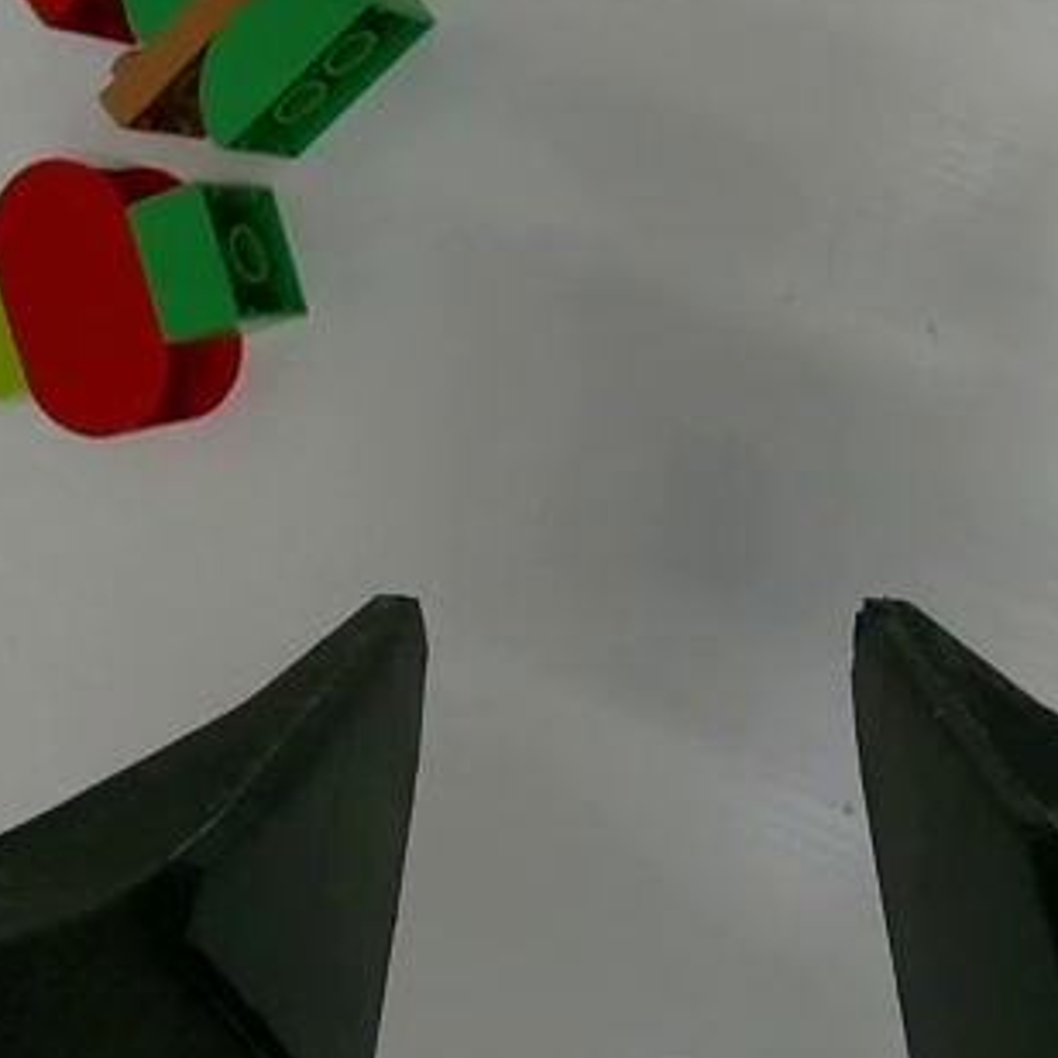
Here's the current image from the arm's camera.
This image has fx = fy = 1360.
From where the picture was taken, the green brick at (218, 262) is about 0.290 meters away.
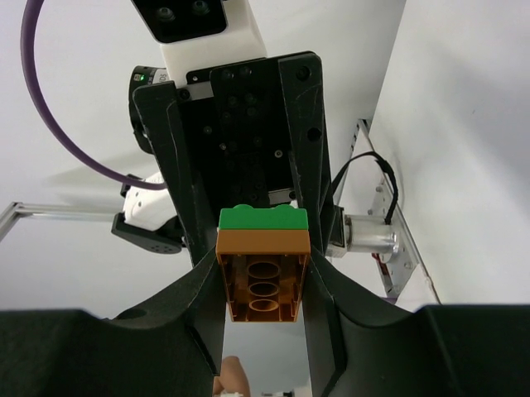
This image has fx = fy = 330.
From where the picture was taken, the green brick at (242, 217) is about 0.117 meters away.
